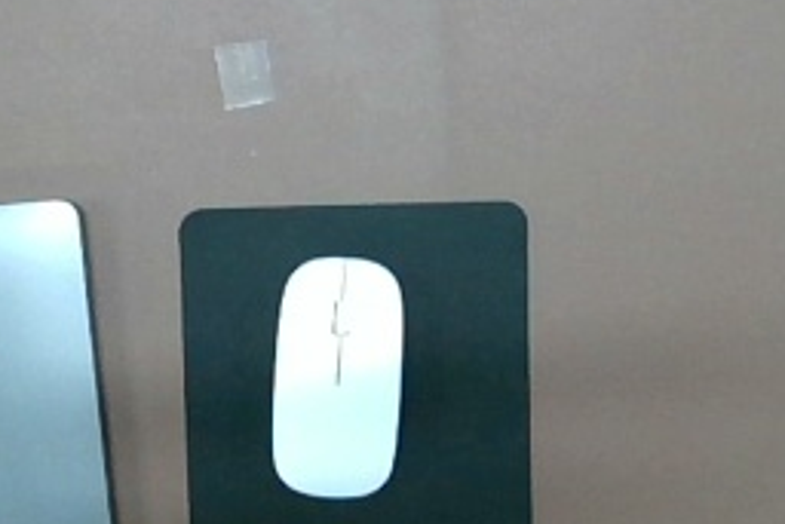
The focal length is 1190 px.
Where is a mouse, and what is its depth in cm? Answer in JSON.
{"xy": [338, 341], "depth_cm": 54.2}
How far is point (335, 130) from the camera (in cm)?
55.7
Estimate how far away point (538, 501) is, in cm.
56.8
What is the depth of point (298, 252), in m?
0.558
